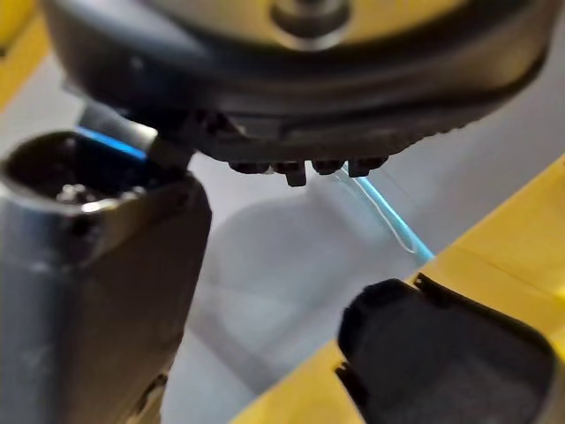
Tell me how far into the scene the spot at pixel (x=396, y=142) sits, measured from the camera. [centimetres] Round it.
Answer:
7 cm.
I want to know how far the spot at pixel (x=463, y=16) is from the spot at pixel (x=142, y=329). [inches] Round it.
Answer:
It comes to 3 in.
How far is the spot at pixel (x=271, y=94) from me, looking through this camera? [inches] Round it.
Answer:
2 in.
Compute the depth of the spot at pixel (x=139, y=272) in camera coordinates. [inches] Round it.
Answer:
About 2 in.
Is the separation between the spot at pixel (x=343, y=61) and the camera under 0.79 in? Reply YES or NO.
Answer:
NO
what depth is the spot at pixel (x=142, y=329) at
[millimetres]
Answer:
Estimated at 61 mm.
